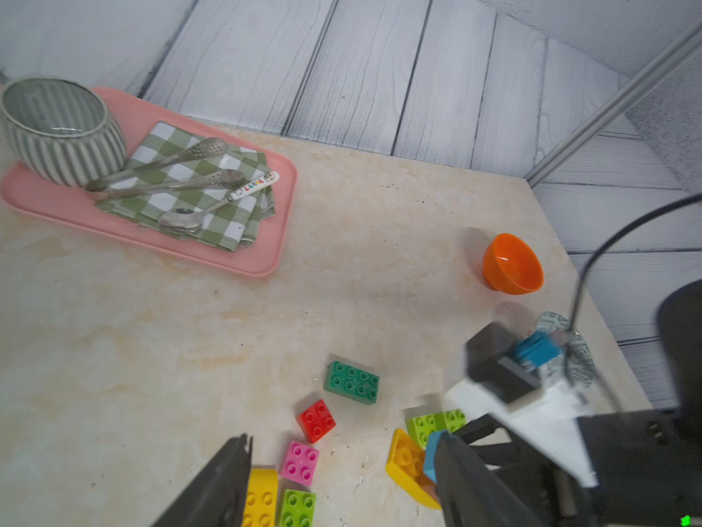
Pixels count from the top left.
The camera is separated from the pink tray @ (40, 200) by 12.1 in.
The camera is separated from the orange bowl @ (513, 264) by 22.2 in.
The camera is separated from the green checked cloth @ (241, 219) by 15.2 in.
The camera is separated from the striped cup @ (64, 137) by 11.0 in.
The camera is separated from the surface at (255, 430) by 11.7 in.
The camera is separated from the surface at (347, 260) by 17.6 in.
